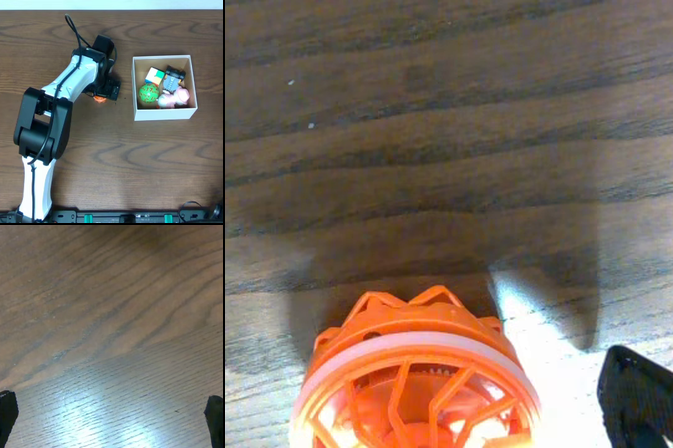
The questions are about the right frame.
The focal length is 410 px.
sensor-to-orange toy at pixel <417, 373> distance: 7 cm
